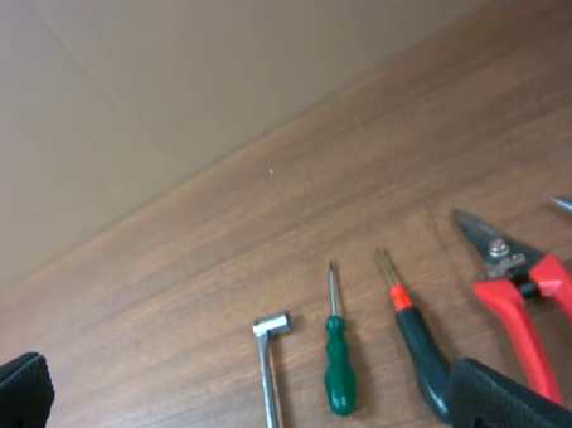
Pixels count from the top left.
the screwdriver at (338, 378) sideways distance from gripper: 5.7cm to the right
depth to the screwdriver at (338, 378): 26.4cm
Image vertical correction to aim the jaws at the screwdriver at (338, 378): down
